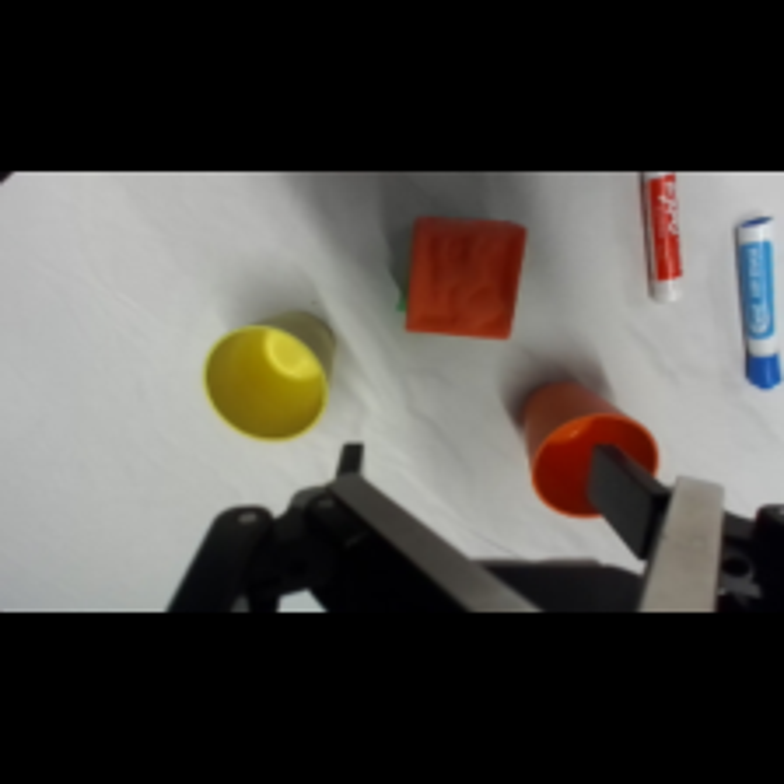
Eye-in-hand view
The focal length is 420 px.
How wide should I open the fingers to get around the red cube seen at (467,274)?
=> approx. 5.3 centimeters
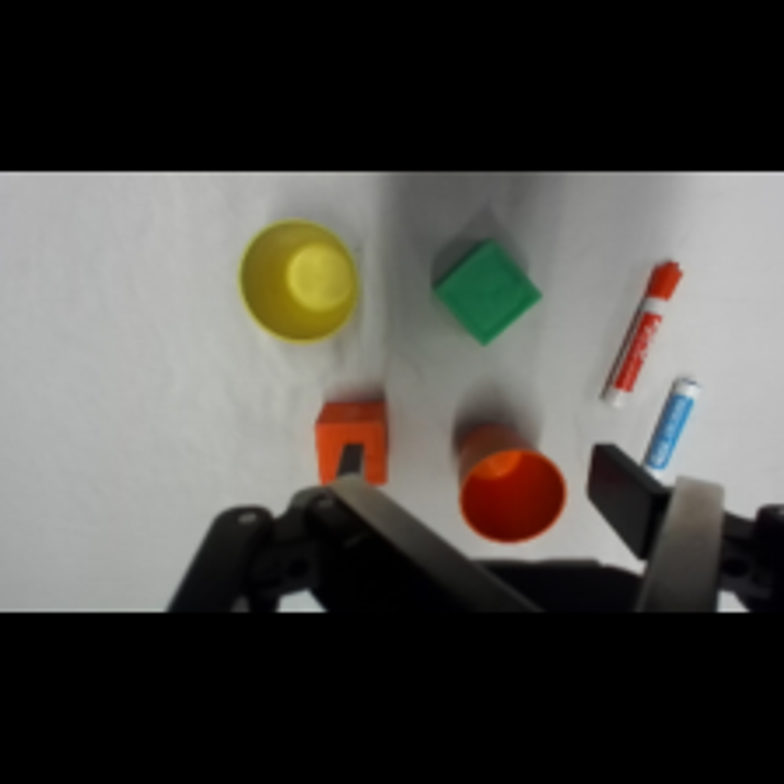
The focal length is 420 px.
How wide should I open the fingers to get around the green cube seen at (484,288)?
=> approx. 5.4 centimeters
